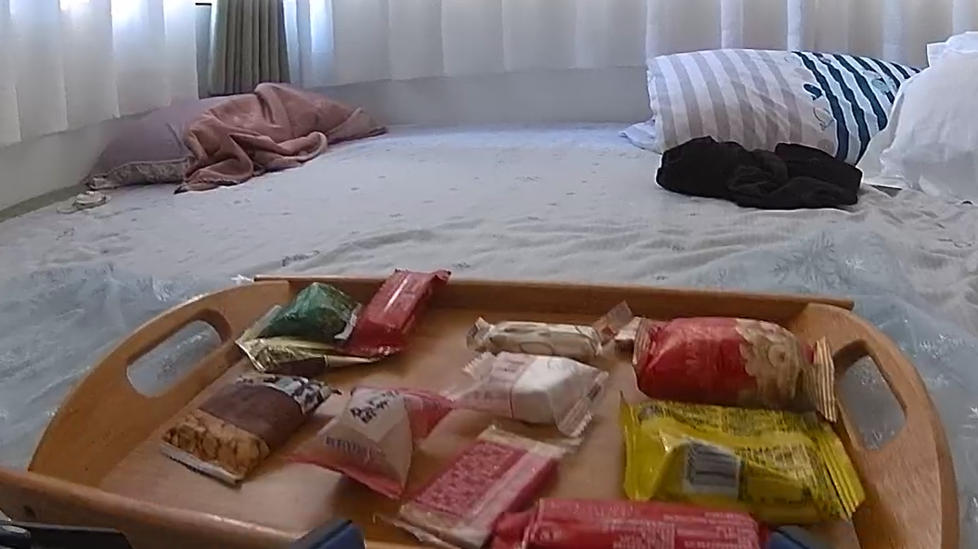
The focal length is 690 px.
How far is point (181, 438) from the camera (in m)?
0.254
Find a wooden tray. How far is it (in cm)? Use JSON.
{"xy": [98, 466], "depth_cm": 23.7}
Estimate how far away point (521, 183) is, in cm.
87.3
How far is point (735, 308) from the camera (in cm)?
38.2
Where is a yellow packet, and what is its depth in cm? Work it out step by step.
Location: (784, 466)
Opposite edges: (625, 455), (856, 473)
Span in the image = sqrt((856 - 625)^2 + (473 - 455)^2) = 232 px
Physical span: about 8.0 cm
Distance = focal length * physical span / span in the image = 690 * 8.0 / 232 = 23.8 cm
